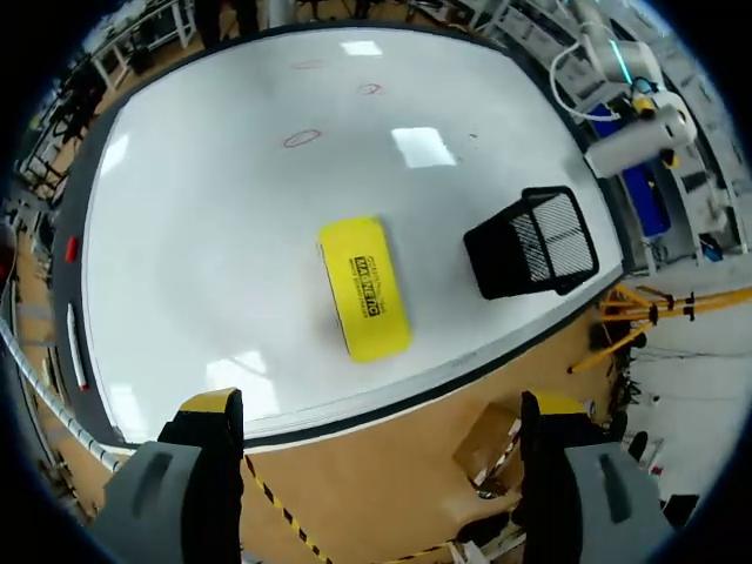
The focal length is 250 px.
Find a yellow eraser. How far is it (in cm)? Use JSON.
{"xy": [354, 243], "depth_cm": 18.6}
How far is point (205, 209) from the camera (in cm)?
18.9
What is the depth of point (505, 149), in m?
0.275
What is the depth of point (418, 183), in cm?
23.6
